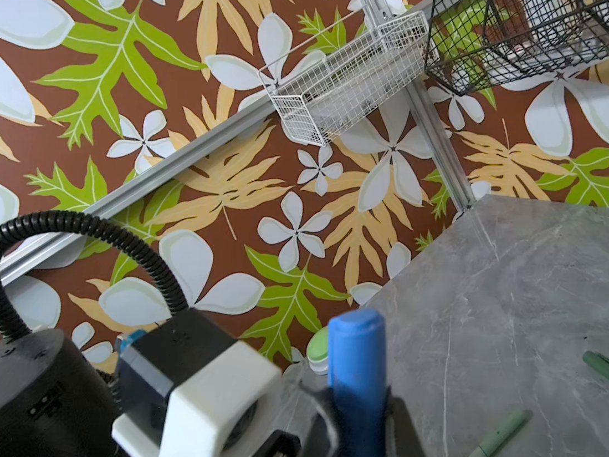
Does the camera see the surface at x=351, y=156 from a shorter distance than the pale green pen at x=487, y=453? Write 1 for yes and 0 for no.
0
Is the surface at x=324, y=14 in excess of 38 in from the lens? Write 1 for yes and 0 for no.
0
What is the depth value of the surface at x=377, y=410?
Its depth is about 8.9 cm.
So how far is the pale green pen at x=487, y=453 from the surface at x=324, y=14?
Estimated: 71.2 cm.
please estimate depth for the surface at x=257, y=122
Close to 68.4 cm.
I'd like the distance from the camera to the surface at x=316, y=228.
Maybe 76.8 cm.
